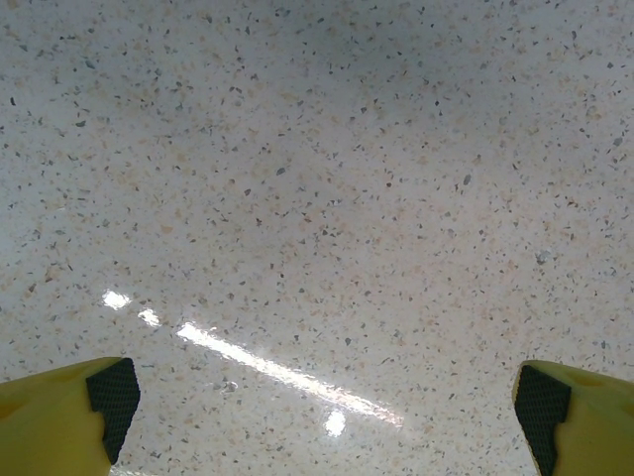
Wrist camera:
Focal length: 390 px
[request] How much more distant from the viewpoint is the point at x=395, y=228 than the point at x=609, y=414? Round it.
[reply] 5 in
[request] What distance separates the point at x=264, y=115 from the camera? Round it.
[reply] 7 in
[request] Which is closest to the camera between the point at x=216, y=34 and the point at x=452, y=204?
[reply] The point at x=216, y=34
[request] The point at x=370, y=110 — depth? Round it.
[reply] 7 in
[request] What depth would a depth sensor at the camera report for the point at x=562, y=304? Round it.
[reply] 9 in
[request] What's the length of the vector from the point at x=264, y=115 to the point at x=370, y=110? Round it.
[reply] 2 in
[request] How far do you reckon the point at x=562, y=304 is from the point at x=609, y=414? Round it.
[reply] 7 in
